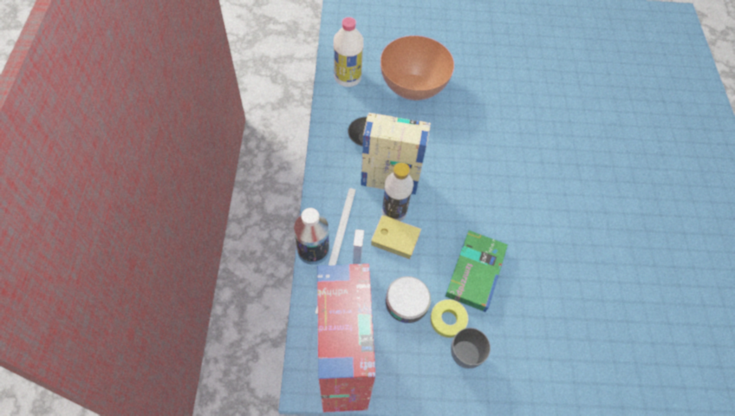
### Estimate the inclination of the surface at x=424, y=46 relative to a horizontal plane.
75°

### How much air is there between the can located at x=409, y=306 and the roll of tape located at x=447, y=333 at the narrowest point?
8 mm

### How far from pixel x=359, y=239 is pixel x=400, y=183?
138 mm

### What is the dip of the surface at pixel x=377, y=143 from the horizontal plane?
90°

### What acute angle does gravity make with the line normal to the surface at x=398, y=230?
0°

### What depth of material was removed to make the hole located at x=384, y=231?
9 mm

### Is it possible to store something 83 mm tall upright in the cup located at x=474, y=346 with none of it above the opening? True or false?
false

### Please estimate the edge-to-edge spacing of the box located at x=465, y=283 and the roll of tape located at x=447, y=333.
9 mm

